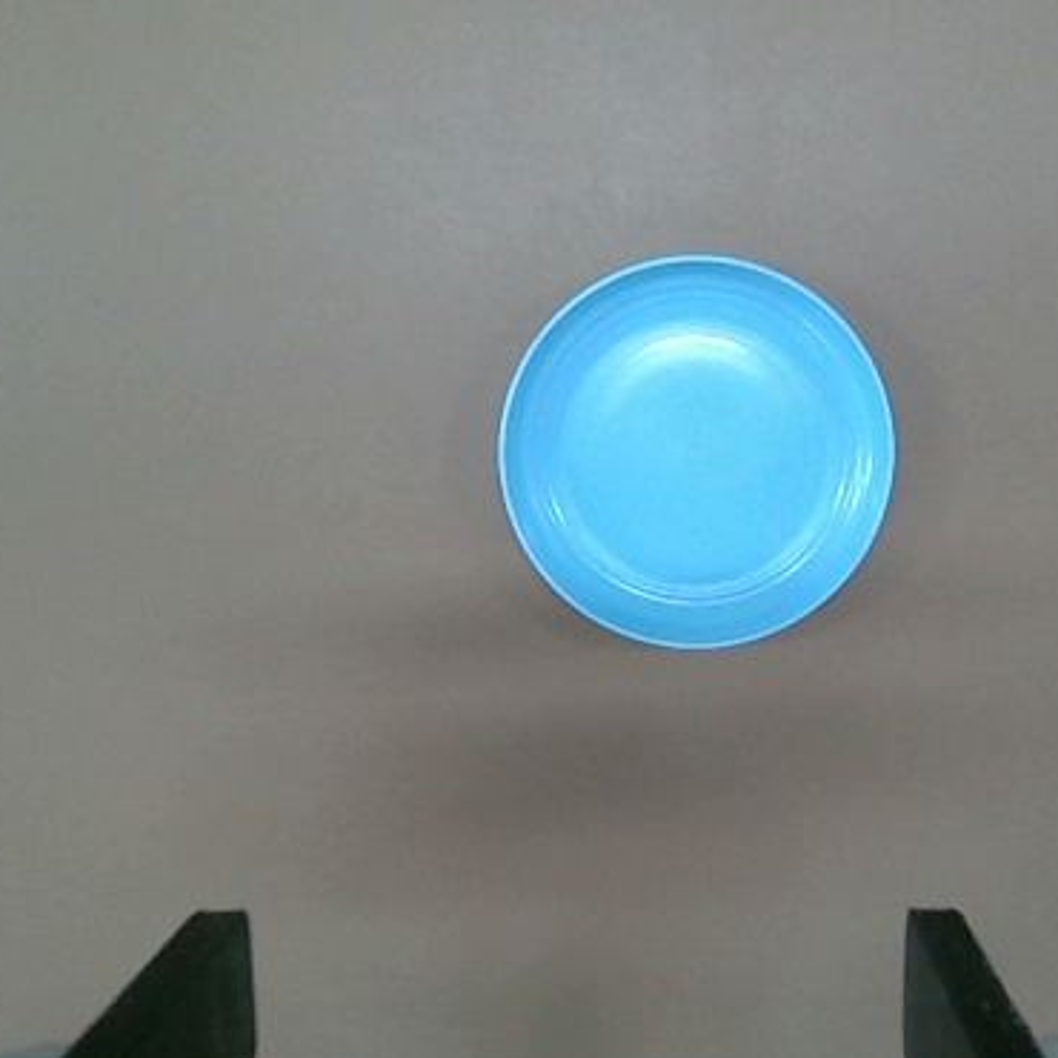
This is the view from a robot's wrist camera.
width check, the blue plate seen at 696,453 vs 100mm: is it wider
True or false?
true

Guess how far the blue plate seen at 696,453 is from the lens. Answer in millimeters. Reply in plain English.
The blue plate seen at 696,453 sits about 574mm away.

